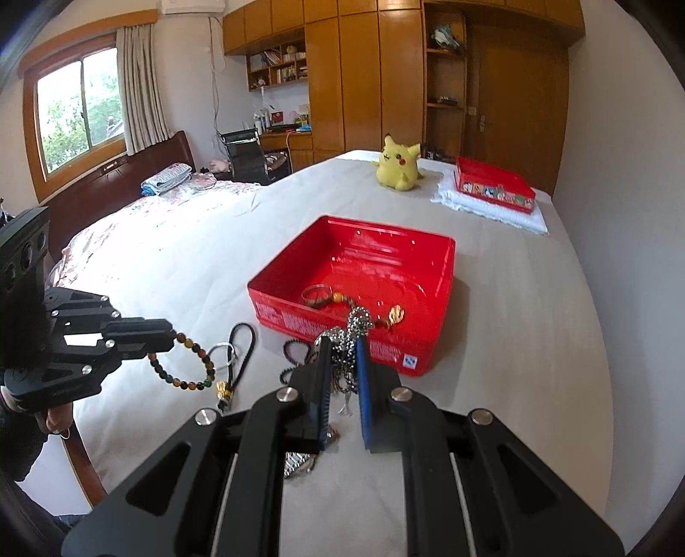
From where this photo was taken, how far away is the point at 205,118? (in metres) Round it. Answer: approximately 2.3 m
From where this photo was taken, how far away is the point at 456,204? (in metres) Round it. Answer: approximately 0.7 m
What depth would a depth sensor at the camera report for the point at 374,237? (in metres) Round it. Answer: approximately 0.5 m
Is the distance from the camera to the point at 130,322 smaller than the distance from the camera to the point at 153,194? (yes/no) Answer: yes
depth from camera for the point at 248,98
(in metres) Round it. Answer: approximately 2.7 m
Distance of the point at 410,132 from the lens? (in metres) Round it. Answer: approximately 1.9 m
